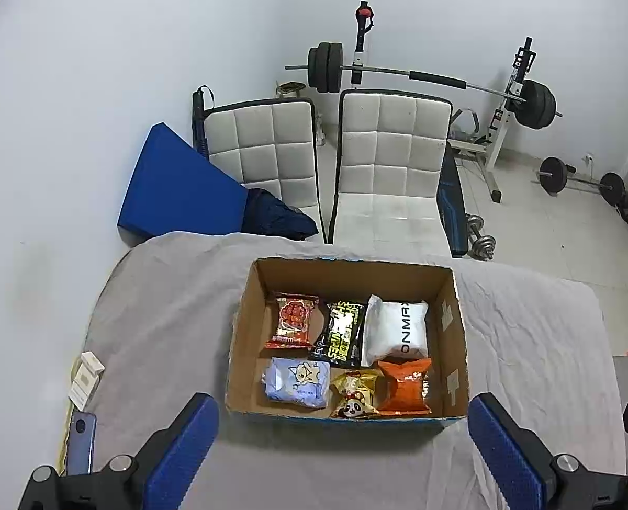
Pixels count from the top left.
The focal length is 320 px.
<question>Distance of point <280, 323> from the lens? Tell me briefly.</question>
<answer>Roughly 53.2 centimetres from the viewpoint.</answer>
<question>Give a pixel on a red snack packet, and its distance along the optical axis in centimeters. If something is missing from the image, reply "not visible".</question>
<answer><294, 321>, 53.8 centimetres</answer>
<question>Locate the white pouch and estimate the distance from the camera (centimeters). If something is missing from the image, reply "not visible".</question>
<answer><399, 330>, 48.2 centimetres</answer>
